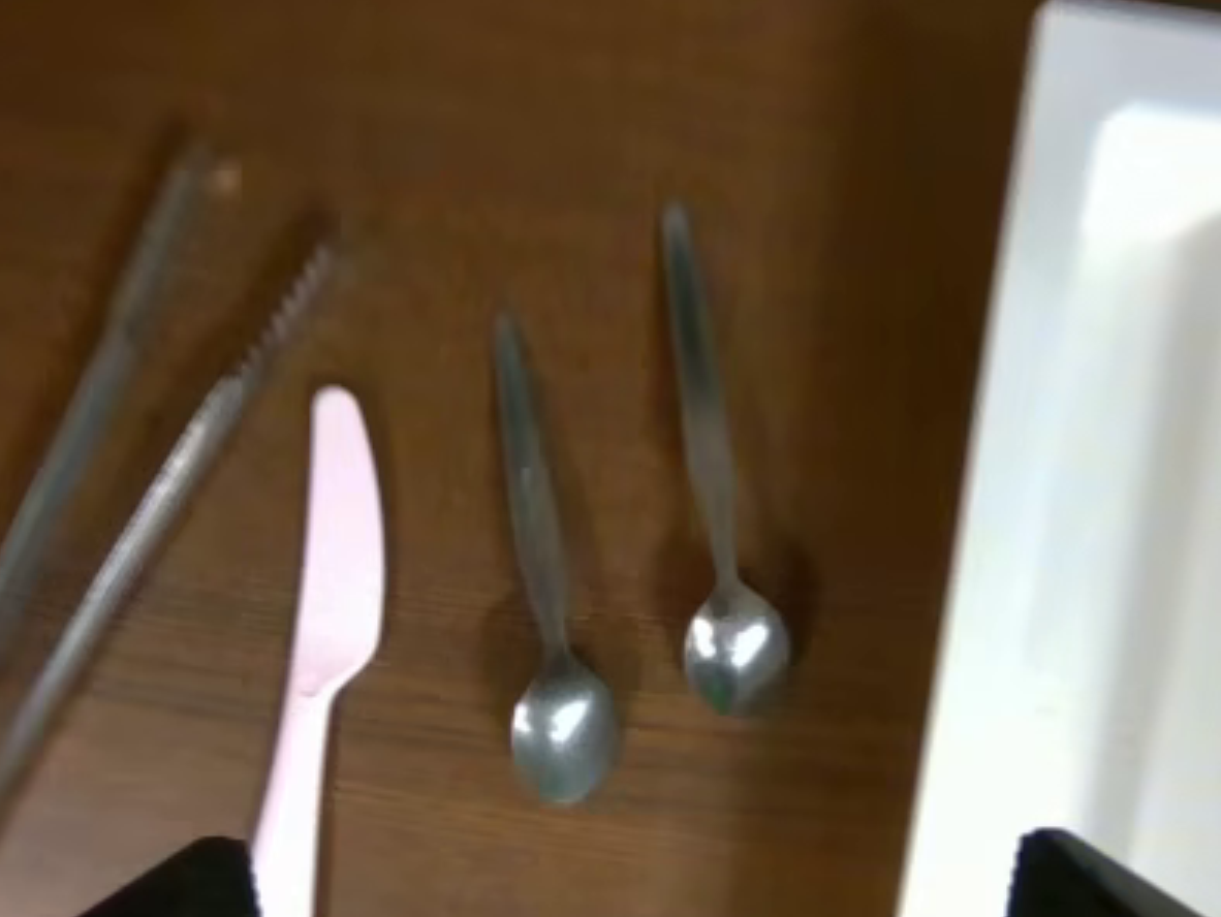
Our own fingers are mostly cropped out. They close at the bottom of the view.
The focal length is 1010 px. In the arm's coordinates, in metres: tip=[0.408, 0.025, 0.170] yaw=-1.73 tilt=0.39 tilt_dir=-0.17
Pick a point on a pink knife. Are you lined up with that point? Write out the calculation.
Pink knife: pixel (339, 611)
Spot straight below the gripper: (633, 611)
Offset right in the picture ≈ -0.079 m
Offset up in the picture ≈ 0.000 m
Picture right, in the arm's axes = (cos(yaw), sin(yaw)) = (cos(-1.73), sin(-1.73)) = (-0.159, -0.987)
Picture up, in the arm's axes = (-sin(yaw), cos(yaw)) = (0.987, -0.159)
Move = offset right · picture right + offset up · picture up = -0.079 · (-0.159, -0.987) + 0.000 · (0.987, -0.159) = (0.013, 0.078) m
Goal = tip + move = (0.408, 0.025) + (0.013, 0.078) = (0.421, 0.103) m
Distance to move = √(0.013² + 0.078²) = 0.079 m
Lined up (within 0.02 m)? 0.079 ≥ 0.02, so no
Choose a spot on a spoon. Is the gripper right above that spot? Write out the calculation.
Spoon: pixel (732, 655)
Spot straight below the gripper: (633, 611)
Offset right in the picture ≈ 0.027 m
Offset up in the picture ≈ -0.011 m
Picture right, in the arm's axes = (cos(yaw), sin(yaw)) = (cos(-1.73), sin(-1.73)) = (-0.159, -0.987)
Picture up, in the arm's axes = (-sin(yaw), cos(yaw)) = (0.987, -0.159)
Move = offset right · picture right + offset up · picture up = 0.027 · (-0.159, -0.987) + (-0.011) · (0.987, -0.159) = (-0.015, -0.025) m
Goal = tip + move = (0.408, 0.025) + (-0.015, -0.025) = (0.393, 0.000) m
Distance to move = √((-0.015)² + (-0.025)²) = 0.029 m
Lined up (within 0.02 m)? 0.029 ≥ 0.02, so no
